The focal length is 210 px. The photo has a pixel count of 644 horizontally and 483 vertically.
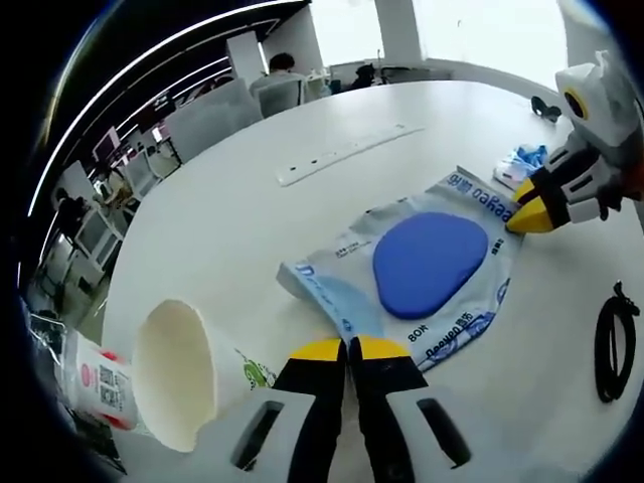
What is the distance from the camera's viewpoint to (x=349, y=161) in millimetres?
290

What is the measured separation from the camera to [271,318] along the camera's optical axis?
15.5cm

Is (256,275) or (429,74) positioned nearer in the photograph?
(256,275)

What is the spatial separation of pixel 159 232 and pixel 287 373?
404mm

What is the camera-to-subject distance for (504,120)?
0.379 m

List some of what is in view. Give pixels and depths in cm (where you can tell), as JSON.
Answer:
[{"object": "long white strip", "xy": [347, 153], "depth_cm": 30.8}, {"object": "paper cup", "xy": [181, 374]}, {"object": "bottle", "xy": [101, 387]}, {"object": "black cable", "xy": [612, 342]}, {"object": "table", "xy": [231, 221], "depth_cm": 25.1}]

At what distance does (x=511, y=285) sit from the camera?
0.131m

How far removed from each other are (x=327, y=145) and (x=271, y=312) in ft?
0.988

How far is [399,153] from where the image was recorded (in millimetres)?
286

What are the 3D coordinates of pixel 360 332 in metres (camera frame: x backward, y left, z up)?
(-0.129, -0.012, -0.054)

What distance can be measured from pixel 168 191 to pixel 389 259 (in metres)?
0.619

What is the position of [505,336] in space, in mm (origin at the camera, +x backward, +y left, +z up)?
(-108, -116, -63)

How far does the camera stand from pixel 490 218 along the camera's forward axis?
0.164 meters

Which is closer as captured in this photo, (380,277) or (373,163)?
(380,277)

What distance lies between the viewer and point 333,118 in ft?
1.532

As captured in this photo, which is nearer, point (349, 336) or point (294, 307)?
point (349, 336)

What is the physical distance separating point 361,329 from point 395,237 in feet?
0.250

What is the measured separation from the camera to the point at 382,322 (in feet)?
0.430
